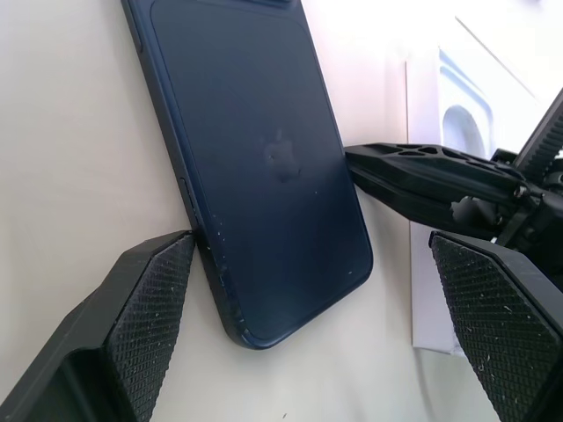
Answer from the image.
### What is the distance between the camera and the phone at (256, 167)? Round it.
11 cm.

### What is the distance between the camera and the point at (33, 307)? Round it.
8 cm.

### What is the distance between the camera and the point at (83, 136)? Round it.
9 cm.

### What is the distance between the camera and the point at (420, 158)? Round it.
14 cm.

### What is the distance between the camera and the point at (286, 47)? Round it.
13 cm.

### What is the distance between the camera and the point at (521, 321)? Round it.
6 cm.

